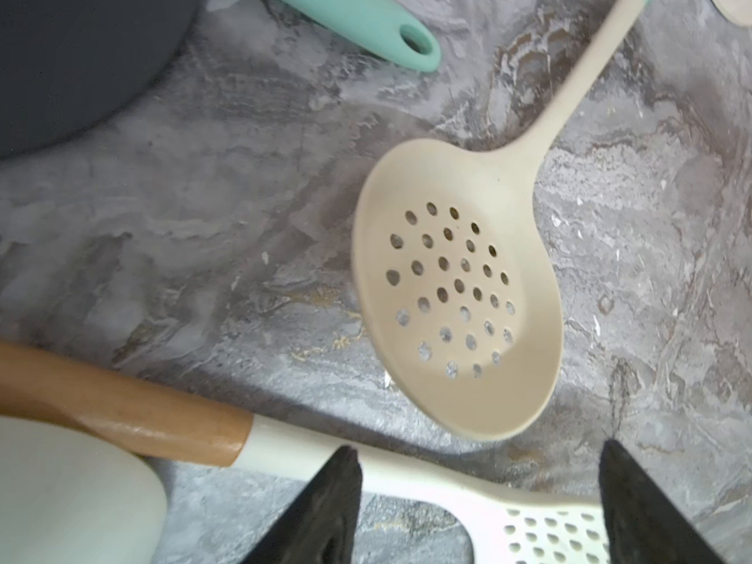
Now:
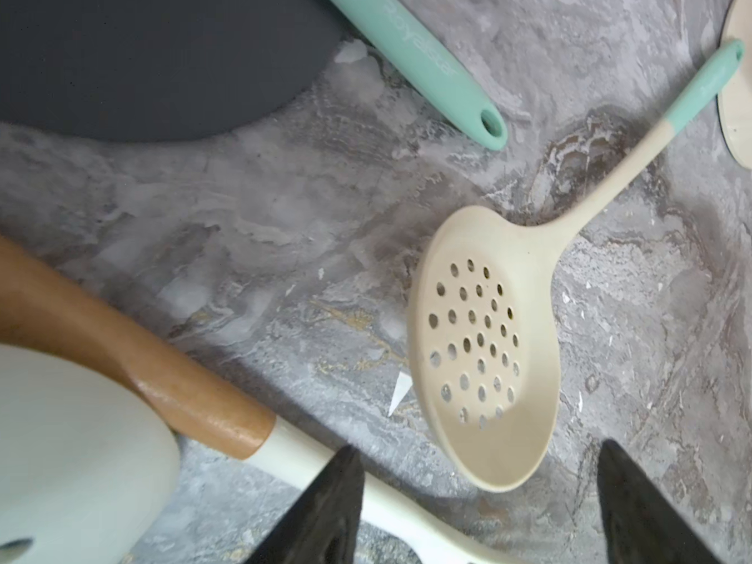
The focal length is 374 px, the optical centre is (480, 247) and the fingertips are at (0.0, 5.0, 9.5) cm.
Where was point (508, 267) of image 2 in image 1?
[479, 201]
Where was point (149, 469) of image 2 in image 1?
[122, 501]
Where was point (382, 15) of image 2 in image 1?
out of view
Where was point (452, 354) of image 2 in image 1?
[425, 308]
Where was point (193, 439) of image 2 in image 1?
[168, 459]
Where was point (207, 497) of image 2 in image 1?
[211, 508]
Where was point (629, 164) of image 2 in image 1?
[595, 52]
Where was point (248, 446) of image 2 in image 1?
[227, 453]
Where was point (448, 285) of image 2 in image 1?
[405, 235]
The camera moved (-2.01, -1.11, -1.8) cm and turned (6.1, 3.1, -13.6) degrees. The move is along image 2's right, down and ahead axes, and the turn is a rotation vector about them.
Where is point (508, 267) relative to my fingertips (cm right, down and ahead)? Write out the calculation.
In image 1: (479, 201)
Lens distortion: small
With the camera's turn undone = (479, 201) rotated by (-6.1, -3.1, 13.6) degrees = (465, 239)
Shift in x = 465 - 508 = -43 px
Pixels from centre = 465 - 480 = -15 px
Depth = (focal length * move right - pixels from centre * move ahead) / shift = (374 * (-2.01) - (-15) * (-1.8)) / (-43) = (-751.74 - 27) / (-43) = -778.74 / (-43) = 18.1 cm
Right of the camera = (x - centre x) * depth / focal length = (508 - 480) * 18.1 / 374 = 1.4 cm
Down from the camera = (y - centre y) * depth / focal length = (267 - 247) * 18.1 / 374 = 1.0 cm
Offset = (right, down, depth) - fingertips = (1.4, 1.0, 18.1) - (0.0, 5.0, 9.5) = (1.4, -4.0, 8.6) cm
Between the fingers? no
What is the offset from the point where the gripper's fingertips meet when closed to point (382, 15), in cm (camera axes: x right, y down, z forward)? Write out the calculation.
In image 1: out of view, so can't triangulate
Estimated depth ≈ 12.8 cm
Right of the camera ≈ -3.4 cm
Down from the camera ≈ -7.4 cm
Offset = (right, down, depth) - fingertips = (-3.4, -7.4, 12.8) - (0.0, 5.0, 9.5) = (-3.4, -12.4, 3.3) cm
Between the fingers? no
